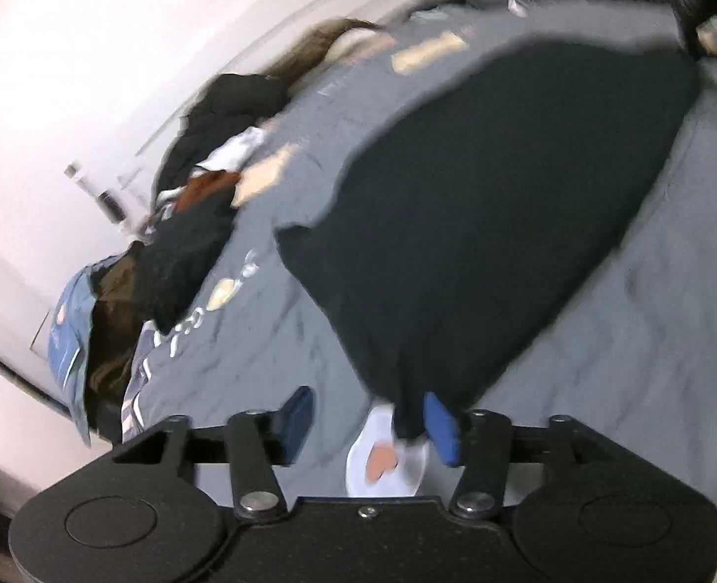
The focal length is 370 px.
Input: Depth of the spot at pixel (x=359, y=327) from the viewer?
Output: approx. 28.4 centimetres
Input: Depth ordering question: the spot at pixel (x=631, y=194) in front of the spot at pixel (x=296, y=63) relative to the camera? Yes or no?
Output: yes
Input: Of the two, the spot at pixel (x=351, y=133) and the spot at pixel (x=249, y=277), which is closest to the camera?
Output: the spot at pixel (x=249, y=277)
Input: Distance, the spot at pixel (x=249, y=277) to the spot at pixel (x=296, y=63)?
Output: approx. 117.5 centimetres
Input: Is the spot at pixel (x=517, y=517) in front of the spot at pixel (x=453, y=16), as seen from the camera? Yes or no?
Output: yes
